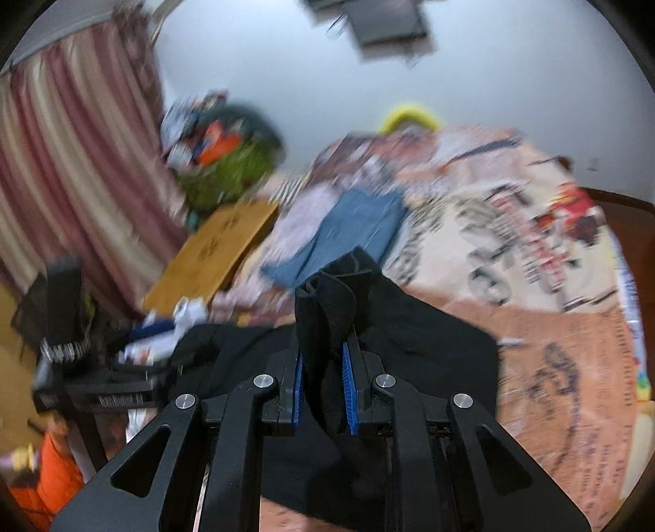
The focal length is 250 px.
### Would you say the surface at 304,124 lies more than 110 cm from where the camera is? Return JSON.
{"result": true}

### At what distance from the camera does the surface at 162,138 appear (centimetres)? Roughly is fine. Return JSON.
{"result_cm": 141}

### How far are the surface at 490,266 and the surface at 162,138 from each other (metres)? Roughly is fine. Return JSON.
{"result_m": 2.04}

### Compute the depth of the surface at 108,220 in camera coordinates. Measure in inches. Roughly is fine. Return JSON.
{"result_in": 44}

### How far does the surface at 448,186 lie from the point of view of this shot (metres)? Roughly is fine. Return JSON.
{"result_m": 0.51}

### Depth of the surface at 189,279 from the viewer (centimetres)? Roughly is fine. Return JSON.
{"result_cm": 67}

